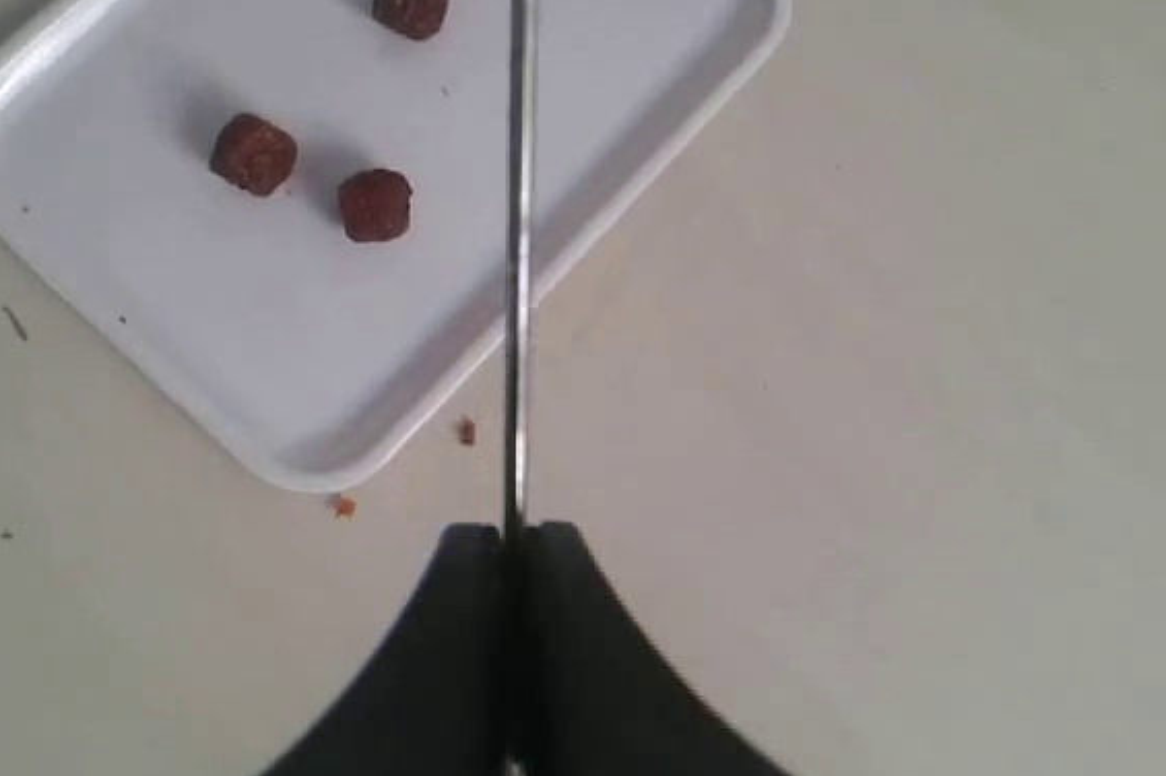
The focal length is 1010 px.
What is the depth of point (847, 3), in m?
0.385
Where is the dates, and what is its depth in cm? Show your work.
Pixel: (374, 205)
Endpoints: (374, 170), (374, 242)
Size in pixels = 242 - 170 = 72 px
Physical size ~ 2.4 cm
Distance = focal length * physical size / size in pixels = 1010 * 2.4 / 72 = 33.7 cm
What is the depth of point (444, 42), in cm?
37.0
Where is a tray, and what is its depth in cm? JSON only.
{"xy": [114, 48], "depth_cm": 36.3}
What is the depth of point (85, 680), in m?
0.323
